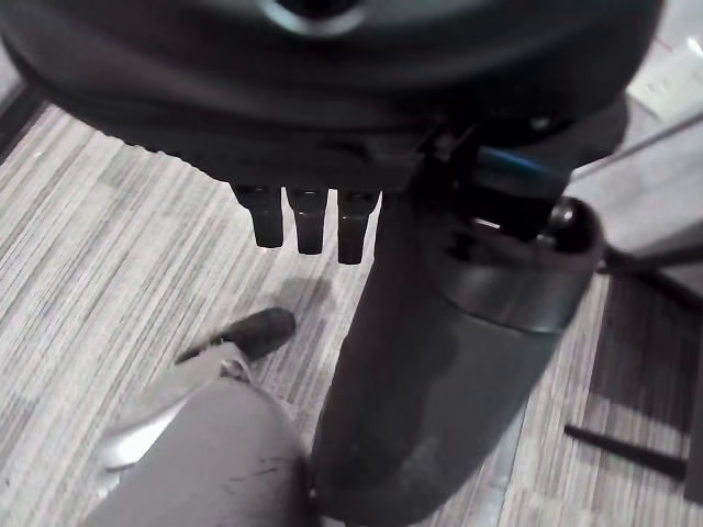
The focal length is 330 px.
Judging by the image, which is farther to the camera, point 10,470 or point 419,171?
point 10,470

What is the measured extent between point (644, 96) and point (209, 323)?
763 mm

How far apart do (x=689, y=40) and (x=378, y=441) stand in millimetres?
609

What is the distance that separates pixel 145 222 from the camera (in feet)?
1.924

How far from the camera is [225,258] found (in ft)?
1.998

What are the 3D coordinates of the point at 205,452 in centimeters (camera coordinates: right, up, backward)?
(-7.2, -8.8, -16.4)

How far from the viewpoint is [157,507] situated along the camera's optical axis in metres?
0.134

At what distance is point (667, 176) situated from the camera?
0.573 meters

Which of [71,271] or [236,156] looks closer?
[236,156]

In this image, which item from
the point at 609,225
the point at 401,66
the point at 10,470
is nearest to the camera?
the point at 401,66

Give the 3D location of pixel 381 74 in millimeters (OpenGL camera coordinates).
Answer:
(4, 26, -43)

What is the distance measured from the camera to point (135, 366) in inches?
21.16

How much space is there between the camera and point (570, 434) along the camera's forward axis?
747 millimetres

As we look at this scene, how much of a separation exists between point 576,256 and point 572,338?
904mm

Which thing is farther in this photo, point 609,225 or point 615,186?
point 609,225

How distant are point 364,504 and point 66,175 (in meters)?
0.724

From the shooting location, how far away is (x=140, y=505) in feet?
0.452

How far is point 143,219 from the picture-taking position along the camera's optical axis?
58.7cm

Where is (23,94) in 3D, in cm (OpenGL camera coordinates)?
(-54.8, 30.3, -54.3)

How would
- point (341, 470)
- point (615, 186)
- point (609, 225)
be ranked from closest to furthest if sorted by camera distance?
point (341, 470)
point (615, 186)
point (609, 225)

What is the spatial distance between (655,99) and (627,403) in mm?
689

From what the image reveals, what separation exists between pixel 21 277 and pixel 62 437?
0.848ft

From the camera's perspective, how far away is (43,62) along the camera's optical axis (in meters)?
0.046
